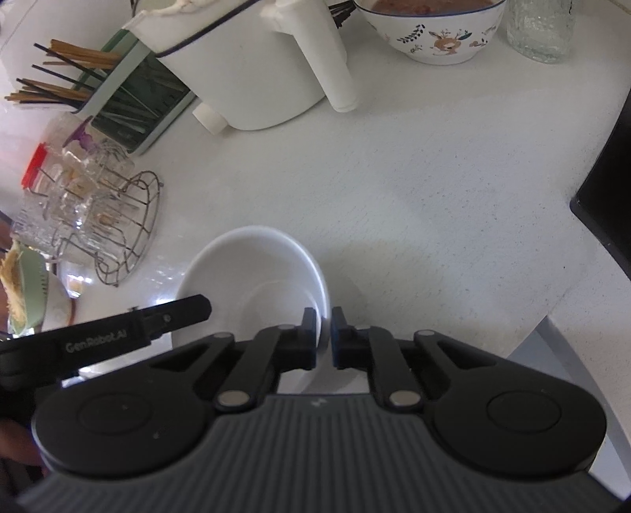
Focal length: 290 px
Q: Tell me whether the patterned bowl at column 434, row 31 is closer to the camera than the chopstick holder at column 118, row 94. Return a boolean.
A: True
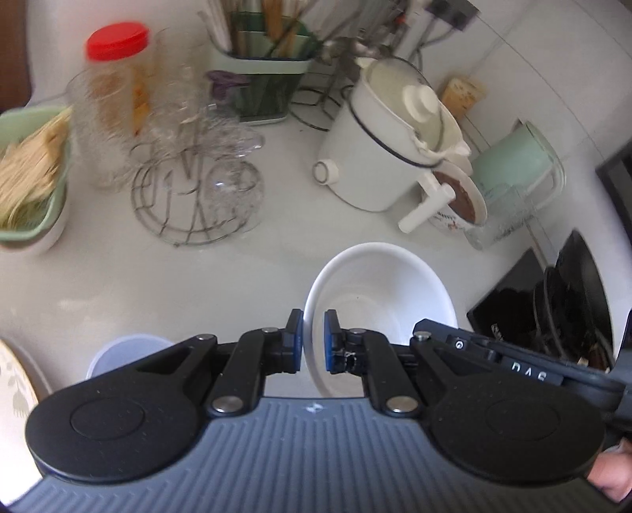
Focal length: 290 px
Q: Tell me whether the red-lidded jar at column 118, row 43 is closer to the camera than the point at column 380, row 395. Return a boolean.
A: False
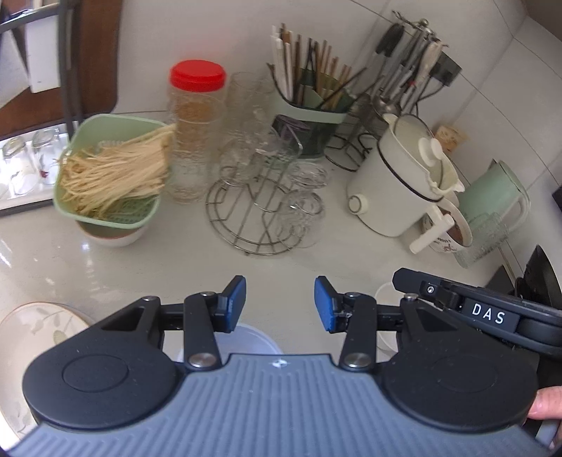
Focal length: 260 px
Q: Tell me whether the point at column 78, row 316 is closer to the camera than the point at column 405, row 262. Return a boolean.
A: True
